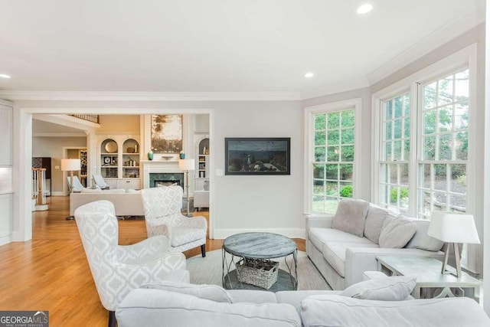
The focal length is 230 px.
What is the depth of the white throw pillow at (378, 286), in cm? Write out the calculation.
Endpoints: (343, 290), (413, 290)
Real span ≈ 34.6 cm
Apparent span = 413 - 343 = 70 px
Depth = focal length × real span / apparent span = 230 × 34.6 / 70 = 113.7 cm
